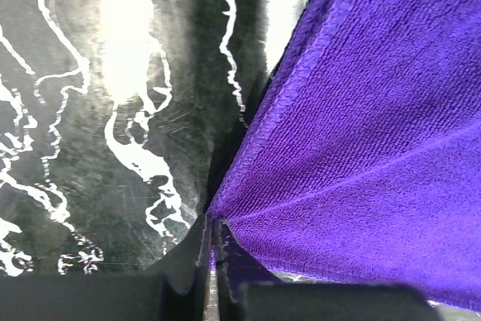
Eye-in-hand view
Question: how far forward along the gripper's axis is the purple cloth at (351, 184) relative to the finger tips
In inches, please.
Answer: 0.4 inches

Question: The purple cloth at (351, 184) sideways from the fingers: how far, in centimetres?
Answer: right: 6.0 centimetres

